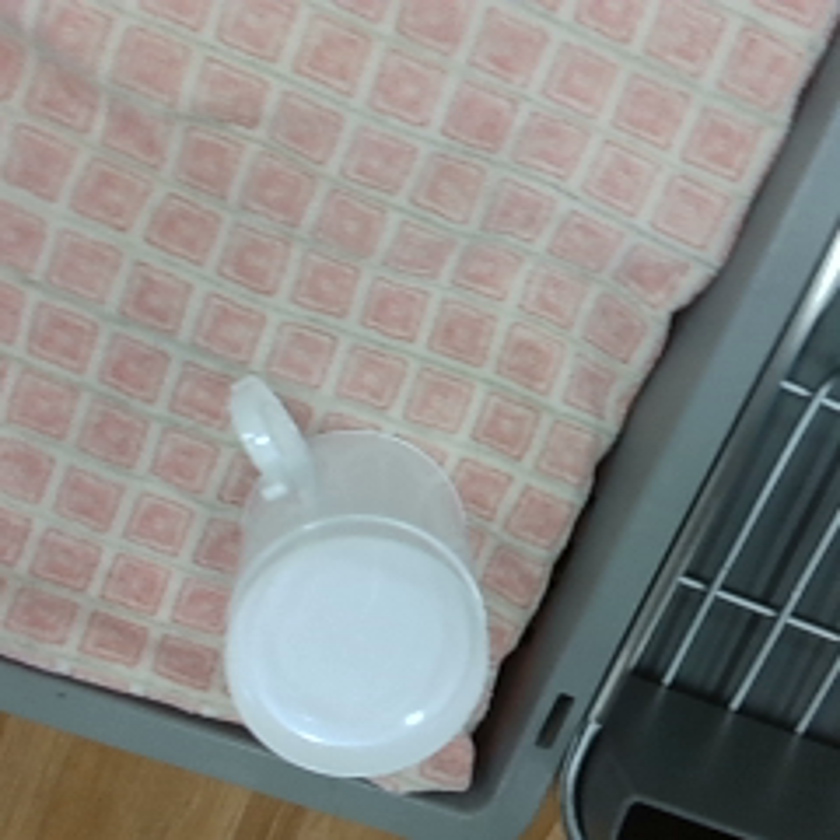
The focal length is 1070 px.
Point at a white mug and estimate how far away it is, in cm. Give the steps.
Pixel: (358, 628)
Opposite edges: (238, 575), (472, 582)
Apparent size = sqrt((472 - 238)^2 + (582 - 575)^2) = 234 px
Actual size: about 5.9 cm
Distance = focal length * actual size / apparent size = 1070 * 5.9 / 234 = 27.0 cm
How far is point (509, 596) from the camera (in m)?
0.345
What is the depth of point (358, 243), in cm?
31.4
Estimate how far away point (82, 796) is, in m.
0.472
